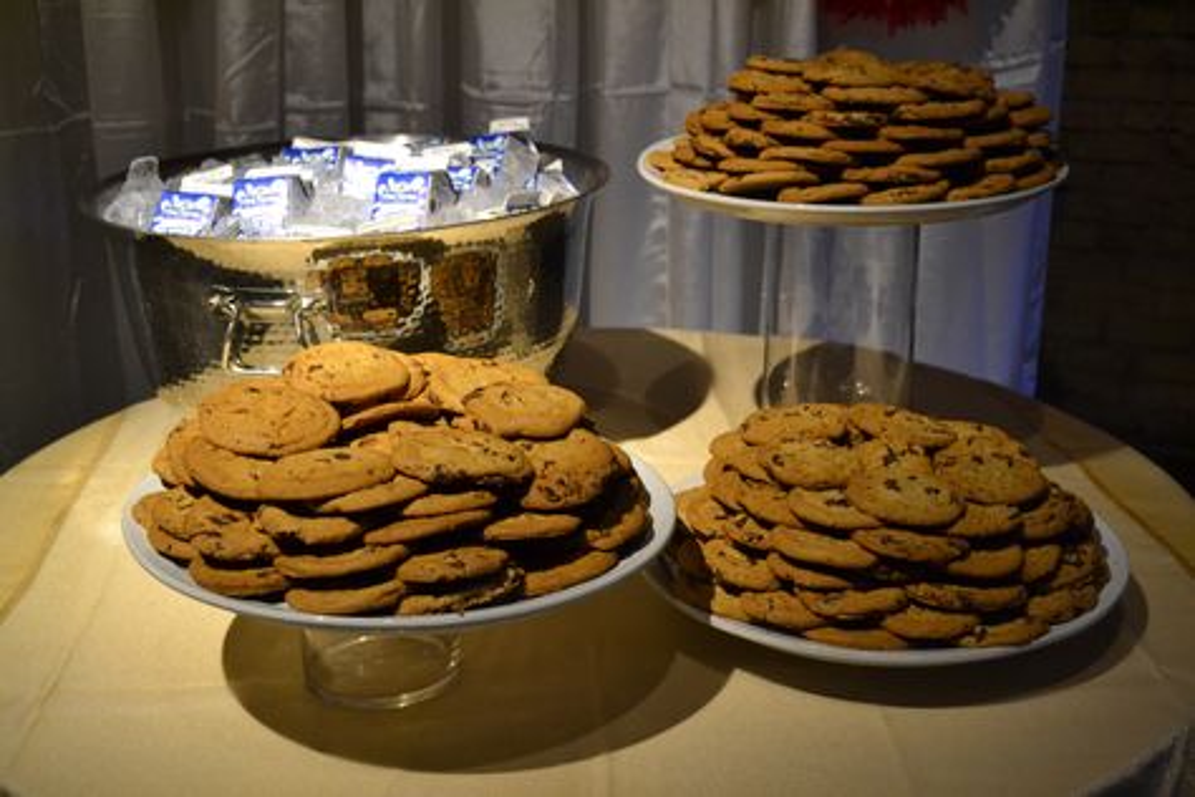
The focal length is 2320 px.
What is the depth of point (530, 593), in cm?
130.2
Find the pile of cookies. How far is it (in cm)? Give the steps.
Location: (394, 488)
Endpoints: (142, 498), (646, 493)
Span in pixels = √((646 - 142)² + (498 - 493)²) = 504 px
Physical span ≈ 28.6 cm
Distance = focal length · physical span / span in pixels = 2320 · 28.6 / 504 = 131.7 cm
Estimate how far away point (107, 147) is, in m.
2.33
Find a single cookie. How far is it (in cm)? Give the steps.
Location: (265, 419)
Endpoints: (197, 414), (339, 424)
Span in pixels = √((339 - 197)² + (424 - 414)²) = 142 px
Physical span ≈ 8.2 cm
Distance = focal length · physical span / span in pixels = 2320 · 8.2 / 142 = 134.0 cm
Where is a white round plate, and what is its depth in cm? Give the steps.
Location: (409, 624)
Endpoints: (157, 578), (666, 543)
Span in pixels = √((666 - 157)² + (578 - 543)²) = 510 px
Physical span ≈ 29.9 cm
Distance = focal length · physical span / span in pixels = 2320 · 29.9 / 510 = 136.0 cm
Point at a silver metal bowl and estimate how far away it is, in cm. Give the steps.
Location: (354, 286)
Endpoints: (132, 306), (581, 271)
Span in pixels = √((581 - 132)² + (306 - 271)²) = 450 px
Physical span ≈ 31.9 cm
Distance = focal length · physical span / span in pixels = 2320 · 31.9 / 450 = 164.5 cm
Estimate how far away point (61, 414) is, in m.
2.40
